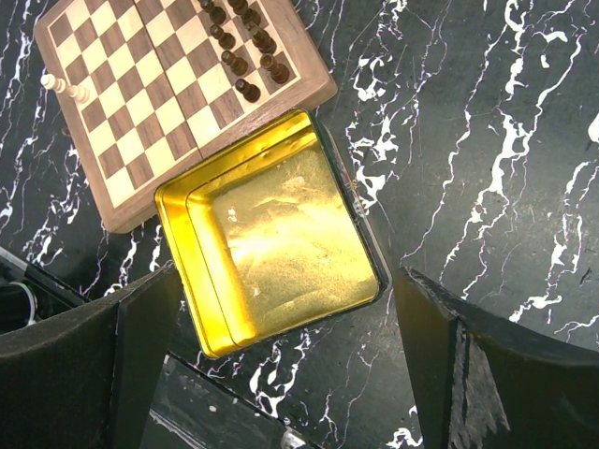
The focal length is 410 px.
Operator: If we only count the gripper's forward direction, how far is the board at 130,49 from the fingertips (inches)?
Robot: around 13.8 in
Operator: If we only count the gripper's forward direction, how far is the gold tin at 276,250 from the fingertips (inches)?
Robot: around 6.0 in
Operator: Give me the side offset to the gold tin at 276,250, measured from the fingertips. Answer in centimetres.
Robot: left by 1.8 cm
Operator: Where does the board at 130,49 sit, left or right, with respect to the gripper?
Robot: left
